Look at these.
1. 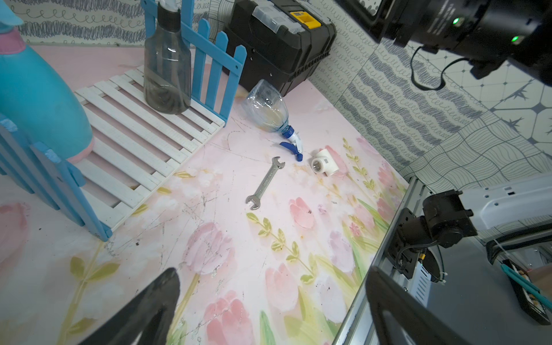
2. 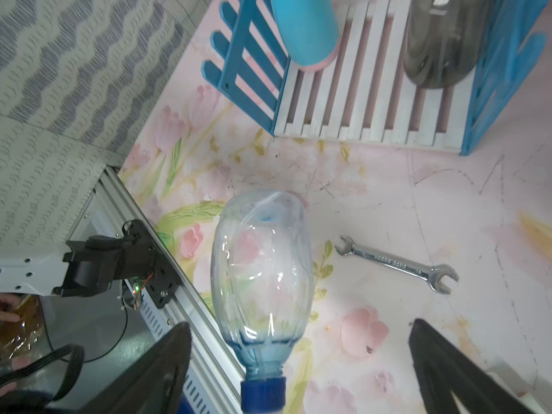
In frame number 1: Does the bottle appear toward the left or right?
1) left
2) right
1)
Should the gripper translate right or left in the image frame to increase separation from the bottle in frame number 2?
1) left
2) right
1)
